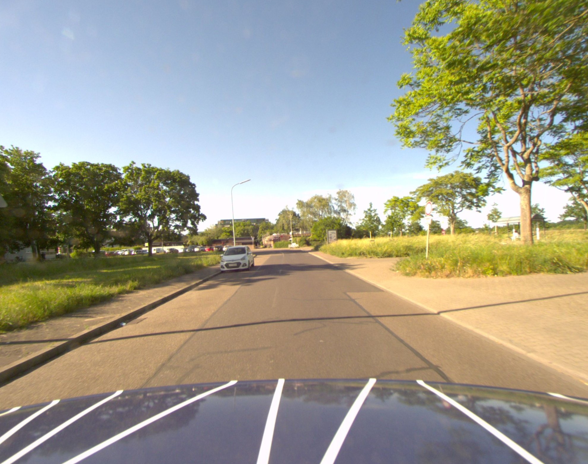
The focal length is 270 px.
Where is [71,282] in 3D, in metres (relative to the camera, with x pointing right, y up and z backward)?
(-10.30, -2.34, -11.88)

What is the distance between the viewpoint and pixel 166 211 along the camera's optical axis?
123 feet

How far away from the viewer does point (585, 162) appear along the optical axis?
27505 mm

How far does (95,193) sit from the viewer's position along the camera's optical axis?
126ft

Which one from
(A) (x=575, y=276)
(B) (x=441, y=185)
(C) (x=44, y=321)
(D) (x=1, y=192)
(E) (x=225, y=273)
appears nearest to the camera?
(C) (x=44, y=321)

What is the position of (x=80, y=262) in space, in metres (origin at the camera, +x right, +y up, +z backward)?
(-14.52, -2.09, -17.52)

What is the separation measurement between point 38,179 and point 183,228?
20.5 m

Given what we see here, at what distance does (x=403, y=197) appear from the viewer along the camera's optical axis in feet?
211

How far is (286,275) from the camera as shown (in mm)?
13147

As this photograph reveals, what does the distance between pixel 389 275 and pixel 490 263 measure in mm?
3587

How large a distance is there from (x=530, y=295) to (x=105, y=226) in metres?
59.3

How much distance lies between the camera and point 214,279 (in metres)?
13.5

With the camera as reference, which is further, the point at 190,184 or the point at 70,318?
the point at 190,184

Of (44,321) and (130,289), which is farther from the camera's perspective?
(130,289)

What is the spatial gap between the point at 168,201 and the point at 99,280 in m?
32.3

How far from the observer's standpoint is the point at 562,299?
6.45 meters

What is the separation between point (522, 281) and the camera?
8.68 meters

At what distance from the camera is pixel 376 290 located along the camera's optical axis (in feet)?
30.1

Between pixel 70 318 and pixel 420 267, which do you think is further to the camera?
pixel 420 267

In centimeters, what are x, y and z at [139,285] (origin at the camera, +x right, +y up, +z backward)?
(-635, -220, -1067)

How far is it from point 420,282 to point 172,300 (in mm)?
8580

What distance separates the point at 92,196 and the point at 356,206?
52.6 meters

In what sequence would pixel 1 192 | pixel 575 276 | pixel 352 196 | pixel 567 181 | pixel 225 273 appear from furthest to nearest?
pixel 352 196, pixel 567 181, pixel 1 192, pixel 225 273, pixel 575 276
